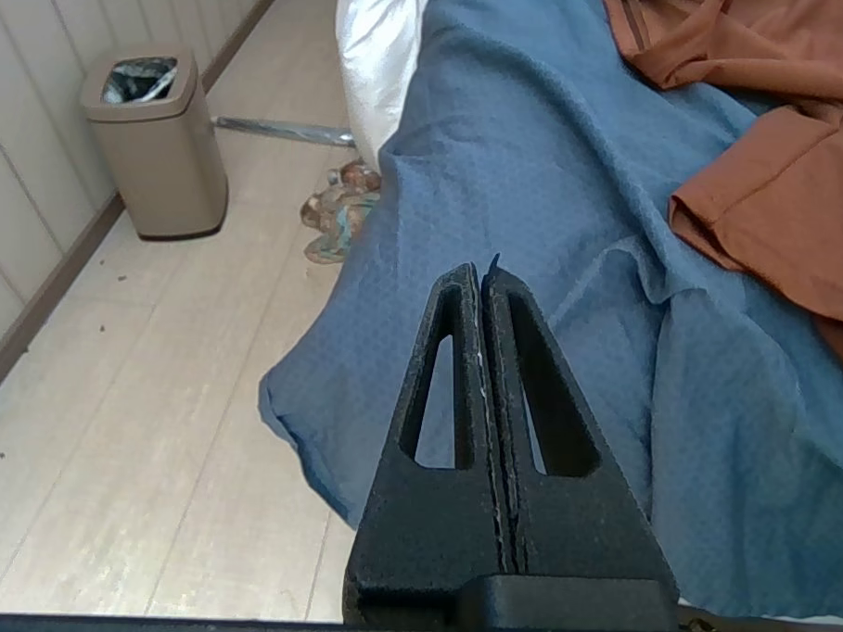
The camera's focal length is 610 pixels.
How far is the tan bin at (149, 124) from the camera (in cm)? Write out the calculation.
Actual size ≈ 34.2 cm
Edges: (129, 47), (179, 238)
Size in pixels = √((179 − 129)² + (238 − 47)²) = 197 px
Distance from the camera = focal length × actual size ÷ size in pixels = 610 × 34.2 ÷ 197 = 105.9 cm
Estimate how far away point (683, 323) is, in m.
0.311
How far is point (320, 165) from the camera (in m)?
1.310
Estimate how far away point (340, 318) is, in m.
0.376
